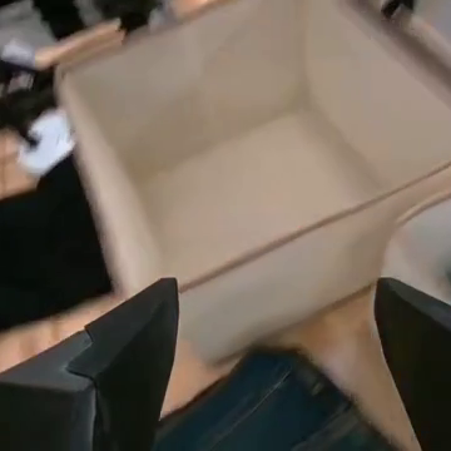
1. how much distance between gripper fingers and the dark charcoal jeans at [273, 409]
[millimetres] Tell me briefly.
291 millimeters, roughly.
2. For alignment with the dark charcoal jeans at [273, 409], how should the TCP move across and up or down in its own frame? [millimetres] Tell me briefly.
Go 24 millimeters right and 223 millimeters down.
